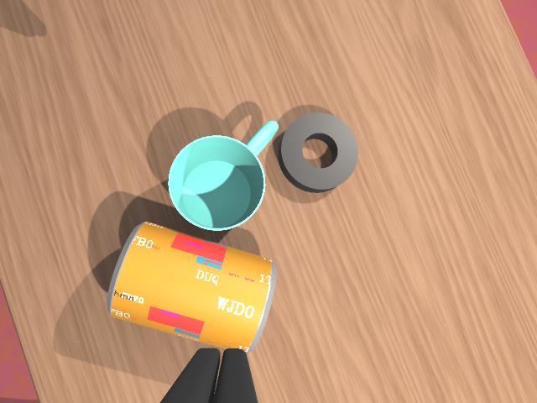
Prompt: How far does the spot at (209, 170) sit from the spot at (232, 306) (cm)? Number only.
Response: 13.2

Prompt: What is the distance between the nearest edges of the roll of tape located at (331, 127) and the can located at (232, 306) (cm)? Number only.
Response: 7.2

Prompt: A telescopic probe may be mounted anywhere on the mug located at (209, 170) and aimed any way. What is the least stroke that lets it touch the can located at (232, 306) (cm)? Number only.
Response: 0.8

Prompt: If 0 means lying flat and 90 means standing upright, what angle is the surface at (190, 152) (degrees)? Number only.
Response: 85

